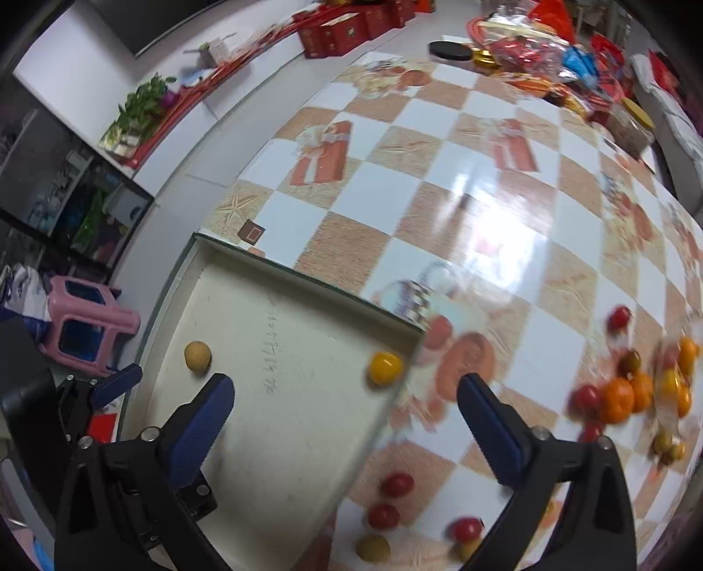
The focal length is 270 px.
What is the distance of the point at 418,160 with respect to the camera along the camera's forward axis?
0.228 m

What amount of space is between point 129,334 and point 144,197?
684 millimetres

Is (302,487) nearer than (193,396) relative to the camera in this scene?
Yes

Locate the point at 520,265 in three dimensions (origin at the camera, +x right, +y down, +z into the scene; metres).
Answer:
(0.140, -0.028, 0.182)

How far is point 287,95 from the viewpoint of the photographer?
3.856 feet

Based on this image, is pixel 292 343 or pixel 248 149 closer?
pixel 292 343

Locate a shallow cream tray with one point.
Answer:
(307, 282)

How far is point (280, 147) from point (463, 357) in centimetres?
27.4

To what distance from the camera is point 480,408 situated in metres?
0.083

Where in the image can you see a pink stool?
(87, 325)

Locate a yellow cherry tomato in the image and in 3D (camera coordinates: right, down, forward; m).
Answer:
[386,368], at (0.026, 0.043, 0.166)

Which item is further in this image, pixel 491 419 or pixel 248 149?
pixel 248 149

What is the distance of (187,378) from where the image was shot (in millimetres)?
208

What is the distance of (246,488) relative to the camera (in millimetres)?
173

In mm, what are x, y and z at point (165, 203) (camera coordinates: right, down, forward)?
(-941, -509, 1125)

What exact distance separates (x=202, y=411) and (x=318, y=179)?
22.5 centimetres

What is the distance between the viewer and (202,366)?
19.3cm

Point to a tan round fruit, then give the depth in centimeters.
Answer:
(198,356), 19.0 centimeters

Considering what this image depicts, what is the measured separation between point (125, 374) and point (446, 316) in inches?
10.05

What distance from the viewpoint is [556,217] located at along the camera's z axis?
184 mm

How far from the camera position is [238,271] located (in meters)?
0.224

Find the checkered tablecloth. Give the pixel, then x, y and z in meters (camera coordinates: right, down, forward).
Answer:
[438, 153], at (0.092, -0.144, 0.226)
